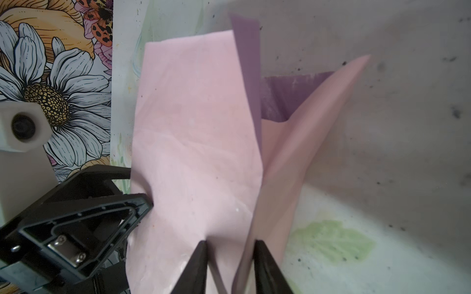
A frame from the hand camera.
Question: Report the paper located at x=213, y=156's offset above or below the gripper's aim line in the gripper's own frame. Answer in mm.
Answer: up 50 millimeters

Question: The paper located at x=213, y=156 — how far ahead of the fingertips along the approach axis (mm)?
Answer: about 12 millimeters

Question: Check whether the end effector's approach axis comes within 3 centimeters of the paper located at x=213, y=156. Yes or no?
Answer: no

